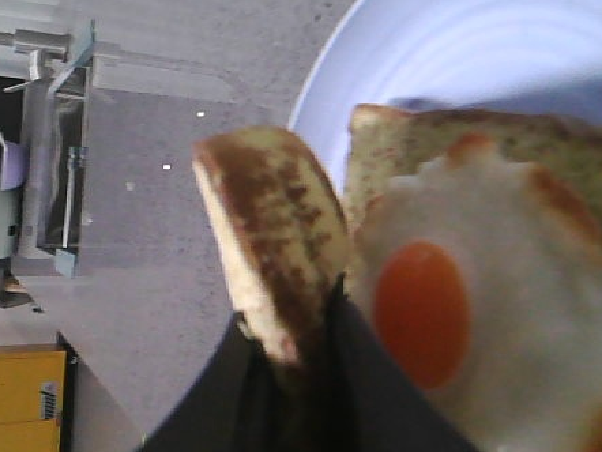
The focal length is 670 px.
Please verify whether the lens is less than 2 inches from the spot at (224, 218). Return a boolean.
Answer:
false
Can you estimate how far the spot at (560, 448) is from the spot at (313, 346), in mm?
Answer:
68 millimetres
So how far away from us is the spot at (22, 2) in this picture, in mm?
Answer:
1315 millimetres
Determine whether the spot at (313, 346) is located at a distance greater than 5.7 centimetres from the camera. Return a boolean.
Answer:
true
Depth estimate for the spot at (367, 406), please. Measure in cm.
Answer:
8.2 centimetres
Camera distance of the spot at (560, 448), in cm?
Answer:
13.8 centimetres
